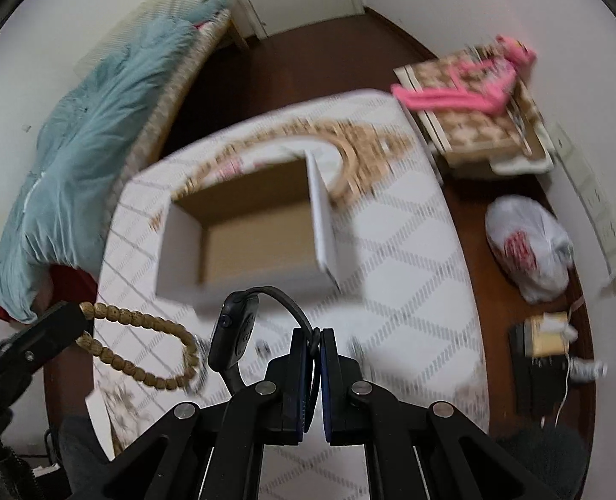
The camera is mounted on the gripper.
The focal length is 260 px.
Please tell me the depth of the spot at pixel <243, 315> as seen from the camera. In cm, please. A rough figure will do.
11

I want to know how far the spot at pixel <102, 378> is from the camera. In cm, please. A rough figure will do.
30

How far off is the spot at pixel <476, 98> from the spot at pixel <102, 378>? In cm, please. A rough figure will do.
110

Find the real distance, not the image one, between the spot at pixel <243, 315> and the spot at pixel <479, 375>. In cm, please. A rough figure will do.
22

Can you measure the spot at pixel <330, 279> to the spot at pixel <401, 408>? In cm, please. A rough figure will do.
16

Please report the distance between the lens and the spot at pixel <479, 375>. In cm, please. A rough figure will do.
18

Is the spot at pixel <401, 408> more in the foreground than the spot at pixel <476, 98>?
yes

